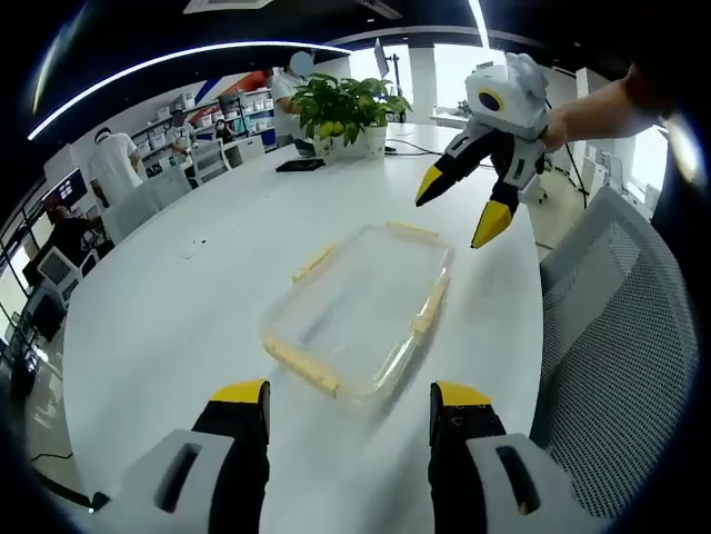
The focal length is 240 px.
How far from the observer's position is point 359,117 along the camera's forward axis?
2.066 feet

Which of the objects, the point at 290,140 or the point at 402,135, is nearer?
the point at 402,135

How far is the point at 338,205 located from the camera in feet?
1.51

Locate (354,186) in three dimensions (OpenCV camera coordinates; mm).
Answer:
(8, -215, 537)

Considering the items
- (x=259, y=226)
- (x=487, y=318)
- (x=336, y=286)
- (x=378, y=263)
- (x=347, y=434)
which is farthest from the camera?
(x=259, y=226)

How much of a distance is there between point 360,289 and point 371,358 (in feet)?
0.31

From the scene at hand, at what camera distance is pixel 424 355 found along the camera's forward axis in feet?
0.68

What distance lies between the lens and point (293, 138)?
4.661 feet

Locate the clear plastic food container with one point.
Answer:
[362,306]

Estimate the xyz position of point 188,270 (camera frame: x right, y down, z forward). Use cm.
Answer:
(-29.8, -0.9, 35.4)

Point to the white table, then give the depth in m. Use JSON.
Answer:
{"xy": [178, 299], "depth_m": 0.299}

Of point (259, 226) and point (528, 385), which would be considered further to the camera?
point (259, 226)

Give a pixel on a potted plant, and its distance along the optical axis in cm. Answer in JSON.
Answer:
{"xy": [343, 106], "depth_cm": 60.0}

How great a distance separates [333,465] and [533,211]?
298.4cm

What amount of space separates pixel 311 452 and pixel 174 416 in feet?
0.52

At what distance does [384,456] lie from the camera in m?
0.14

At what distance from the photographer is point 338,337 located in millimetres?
229

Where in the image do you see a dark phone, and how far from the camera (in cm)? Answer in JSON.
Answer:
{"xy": [300, 165], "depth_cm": 71.7}

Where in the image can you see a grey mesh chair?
(621, 334)

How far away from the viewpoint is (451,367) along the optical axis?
194 mm

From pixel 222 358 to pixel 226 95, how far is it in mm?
4694

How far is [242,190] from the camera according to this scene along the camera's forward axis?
637 mm
